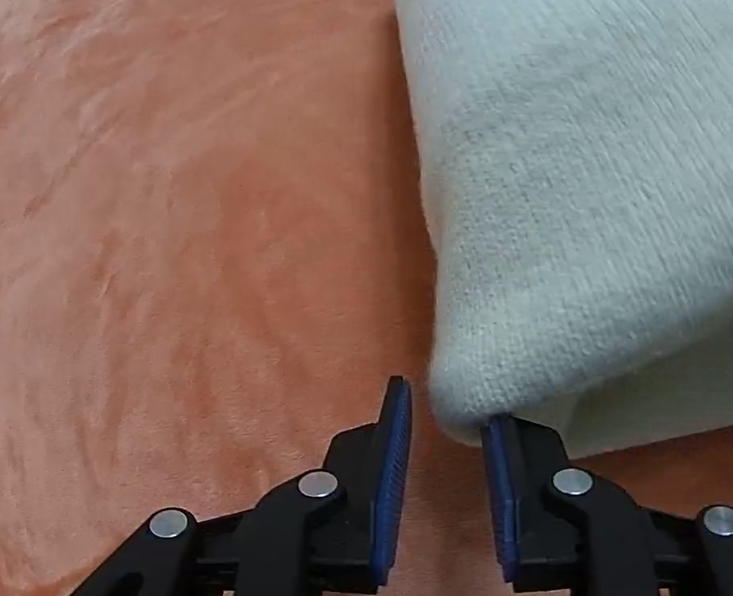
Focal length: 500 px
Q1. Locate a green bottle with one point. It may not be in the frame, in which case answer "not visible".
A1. not visible

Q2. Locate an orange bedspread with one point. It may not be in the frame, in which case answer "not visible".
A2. (123, 189)

